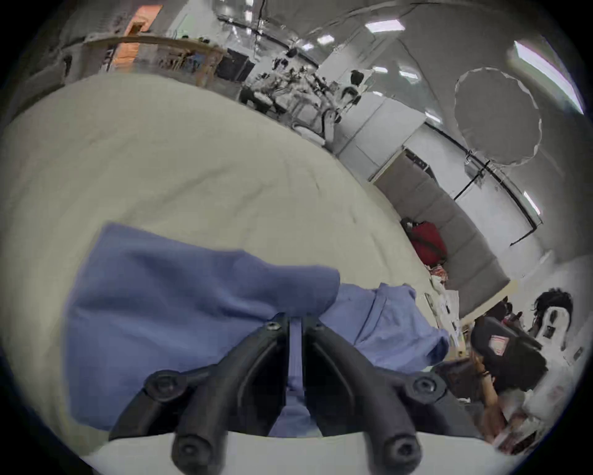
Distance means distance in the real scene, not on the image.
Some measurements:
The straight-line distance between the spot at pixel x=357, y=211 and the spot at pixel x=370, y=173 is 2498 millimetres.
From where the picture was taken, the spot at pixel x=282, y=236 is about 234 millimetres away.
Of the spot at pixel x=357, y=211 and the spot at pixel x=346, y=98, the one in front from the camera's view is the spot at pixel x=357, y=211.
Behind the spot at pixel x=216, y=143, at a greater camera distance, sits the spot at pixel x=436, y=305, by 177 millimetres.
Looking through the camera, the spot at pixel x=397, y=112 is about 2173 millimetres away.
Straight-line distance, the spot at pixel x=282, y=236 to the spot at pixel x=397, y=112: 3376 millimetres.
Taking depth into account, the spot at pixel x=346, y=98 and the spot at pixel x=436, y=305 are 2429 millimetres apart.
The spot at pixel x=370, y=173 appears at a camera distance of 2582 millimetres.
